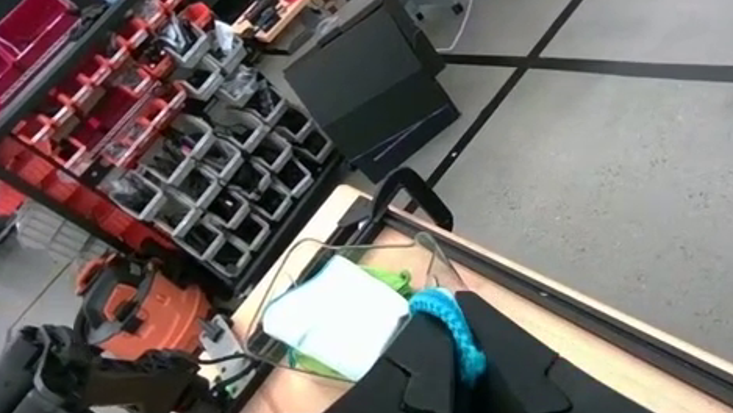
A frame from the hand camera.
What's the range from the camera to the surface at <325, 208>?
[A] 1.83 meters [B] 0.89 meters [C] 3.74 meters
B
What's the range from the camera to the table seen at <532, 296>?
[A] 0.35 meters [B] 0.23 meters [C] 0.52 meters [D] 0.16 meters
C
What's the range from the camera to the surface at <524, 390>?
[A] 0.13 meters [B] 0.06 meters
B
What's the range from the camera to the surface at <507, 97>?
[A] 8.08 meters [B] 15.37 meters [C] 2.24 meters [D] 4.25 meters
C
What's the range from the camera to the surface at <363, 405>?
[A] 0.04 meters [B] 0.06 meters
B
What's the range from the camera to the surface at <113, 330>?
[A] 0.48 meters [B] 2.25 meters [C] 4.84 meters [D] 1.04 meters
B
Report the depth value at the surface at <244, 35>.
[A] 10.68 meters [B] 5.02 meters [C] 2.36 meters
C
